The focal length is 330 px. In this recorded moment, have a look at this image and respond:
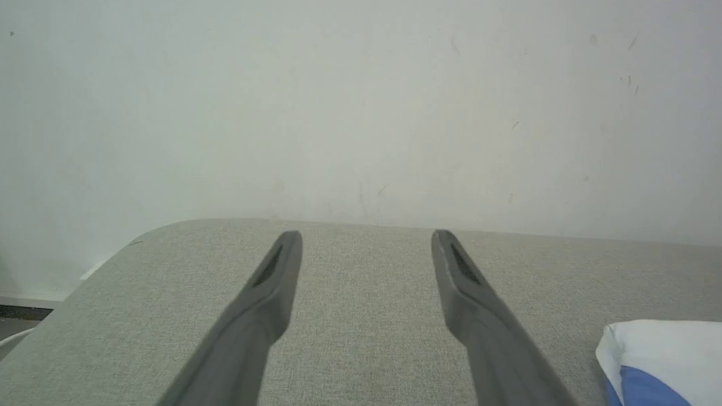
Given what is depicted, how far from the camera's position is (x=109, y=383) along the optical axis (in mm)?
239

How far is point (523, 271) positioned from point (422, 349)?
6.21 inches

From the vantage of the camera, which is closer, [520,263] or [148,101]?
[520,263]

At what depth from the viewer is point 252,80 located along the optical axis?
481 mm

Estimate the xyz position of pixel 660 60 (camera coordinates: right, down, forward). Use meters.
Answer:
(0.449, -0.214, 0.450)

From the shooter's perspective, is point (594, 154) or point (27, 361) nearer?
point (27, 361)

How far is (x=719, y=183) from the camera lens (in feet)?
1.80

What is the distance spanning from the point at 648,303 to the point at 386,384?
27.3 centimetres

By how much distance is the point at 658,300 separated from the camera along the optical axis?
30.7 centimetres

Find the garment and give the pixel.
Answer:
[689, 362]

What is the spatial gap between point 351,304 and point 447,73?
0.35 meters

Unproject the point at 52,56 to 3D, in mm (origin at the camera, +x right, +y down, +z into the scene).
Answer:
(-442, -209, 466)

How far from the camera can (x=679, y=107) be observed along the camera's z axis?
19.05 inches

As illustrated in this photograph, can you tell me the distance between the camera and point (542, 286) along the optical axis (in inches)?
12.76

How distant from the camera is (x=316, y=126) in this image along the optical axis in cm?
51.3

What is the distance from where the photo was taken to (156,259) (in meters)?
0.38

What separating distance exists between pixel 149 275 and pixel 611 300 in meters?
0.46
